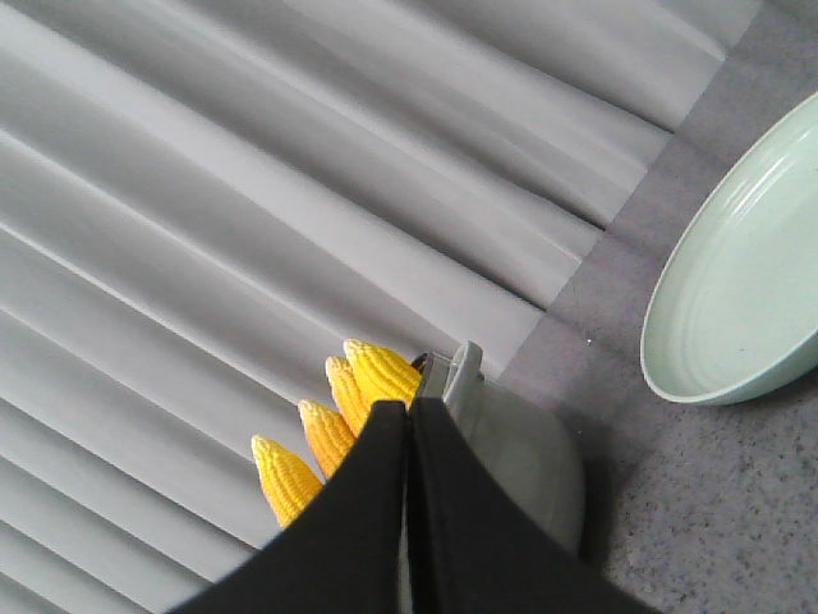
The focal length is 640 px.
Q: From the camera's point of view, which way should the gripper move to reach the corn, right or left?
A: left
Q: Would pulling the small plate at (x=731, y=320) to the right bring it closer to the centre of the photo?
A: no
